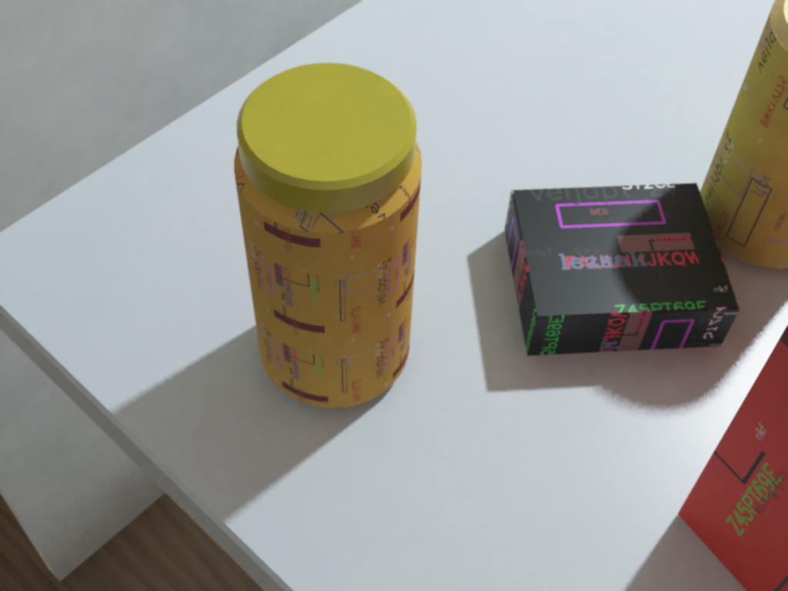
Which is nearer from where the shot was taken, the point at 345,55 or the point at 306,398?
the point at 306,398

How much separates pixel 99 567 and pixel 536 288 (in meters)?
0.805

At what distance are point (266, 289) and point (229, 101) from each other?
0.199 m

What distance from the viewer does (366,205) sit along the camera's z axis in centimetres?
33.8

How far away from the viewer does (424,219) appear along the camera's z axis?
503mm

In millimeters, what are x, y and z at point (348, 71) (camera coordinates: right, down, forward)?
(-16, -78, 358)

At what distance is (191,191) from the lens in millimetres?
509

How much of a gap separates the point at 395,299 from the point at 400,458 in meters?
0.074

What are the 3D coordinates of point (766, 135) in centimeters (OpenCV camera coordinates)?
(15.6, -6.7, 43.4)

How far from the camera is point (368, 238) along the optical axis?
0.348 meters

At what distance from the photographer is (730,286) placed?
44.5cm

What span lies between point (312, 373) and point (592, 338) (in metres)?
0.125

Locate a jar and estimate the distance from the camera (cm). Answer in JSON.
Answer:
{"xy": [330, 228], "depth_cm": 34.0}

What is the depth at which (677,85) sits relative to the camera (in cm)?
56.5

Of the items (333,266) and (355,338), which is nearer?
(333,266)

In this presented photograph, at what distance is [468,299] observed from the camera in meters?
0.474

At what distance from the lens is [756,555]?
1.237 feet

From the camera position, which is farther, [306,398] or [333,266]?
[306,398]
